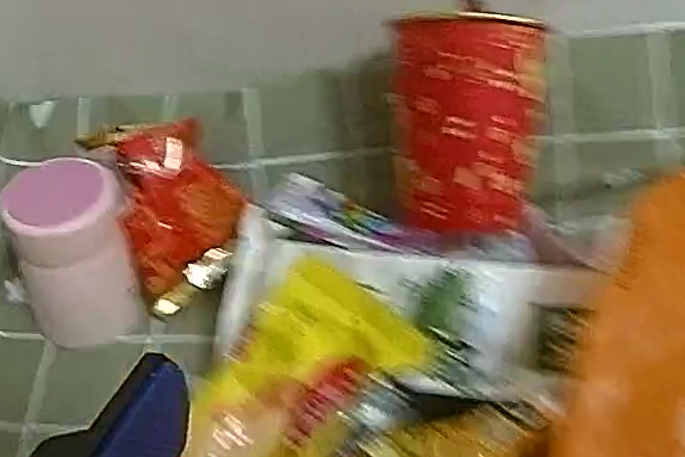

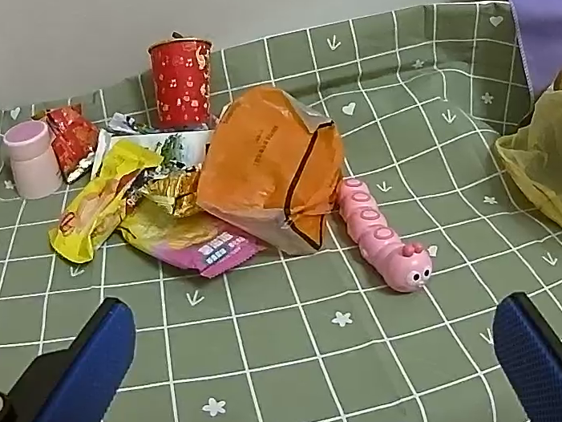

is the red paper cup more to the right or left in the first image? right
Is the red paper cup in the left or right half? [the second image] left
